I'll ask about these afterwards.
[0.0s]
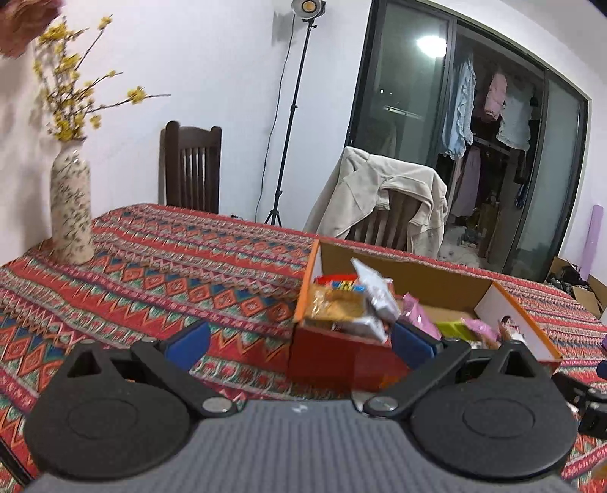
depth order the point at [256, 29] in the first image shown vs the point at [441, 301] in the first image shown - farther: point at [256, 29] in the first image shown
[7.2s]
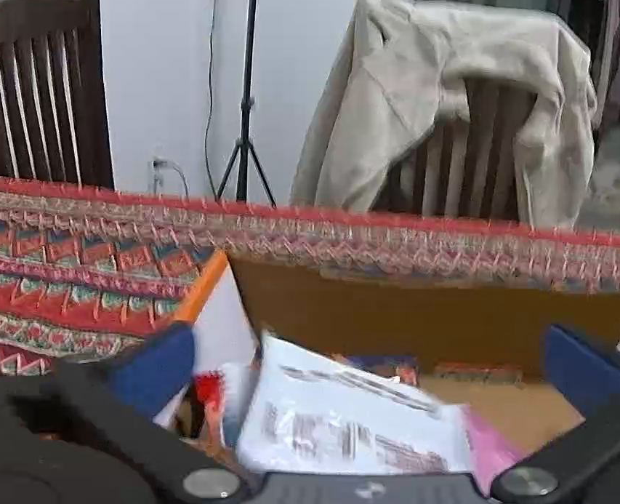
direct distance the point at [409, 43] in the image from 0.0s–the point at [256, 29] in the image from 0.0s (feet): 3.9
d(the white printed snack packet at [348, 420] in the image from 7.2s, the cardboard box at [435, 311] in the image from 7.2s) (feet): 0.5
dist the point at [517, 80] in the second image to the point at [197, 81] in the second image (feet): 3.1
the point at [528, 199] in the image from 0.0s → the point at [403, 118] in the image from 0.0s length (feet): 4.3
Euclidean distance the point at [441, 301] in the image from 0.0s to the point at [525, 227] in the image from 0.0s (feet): 7.7
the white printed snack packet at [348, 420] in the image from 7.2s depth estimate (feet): 0.6
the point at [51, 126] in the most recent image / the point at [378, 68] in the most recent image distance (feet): 2.0
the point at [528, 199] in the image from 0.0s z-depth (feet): 6.0
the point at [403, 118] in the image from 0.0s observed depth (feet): 5.9
